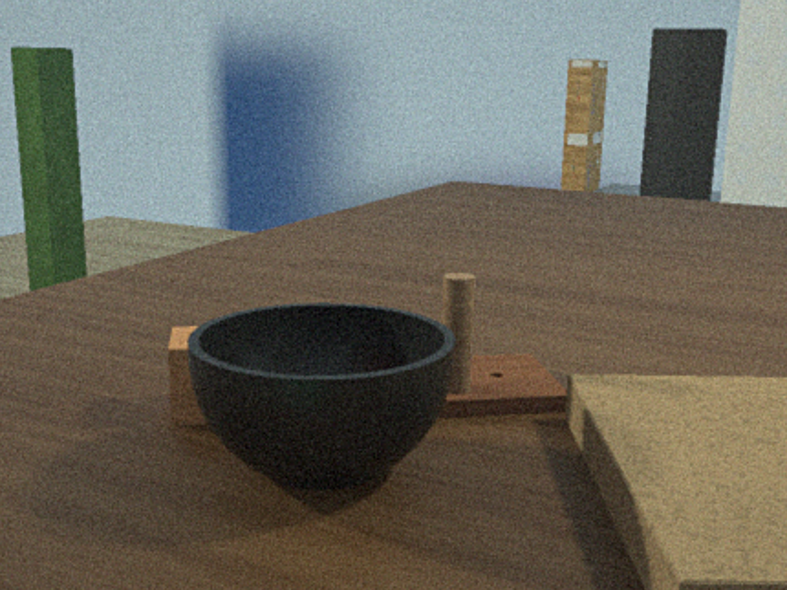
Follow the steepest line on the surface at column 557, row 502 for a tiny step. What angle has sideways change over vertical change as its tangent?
About 90 deg.
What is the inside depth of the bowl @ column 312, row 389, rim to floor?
About 51 millimetres.
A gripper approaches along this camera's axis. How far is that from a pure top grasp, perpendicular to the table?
About 76 deg.
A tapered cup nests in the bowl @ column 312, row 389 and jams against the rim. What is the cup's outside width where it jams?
About 96 millimetres.
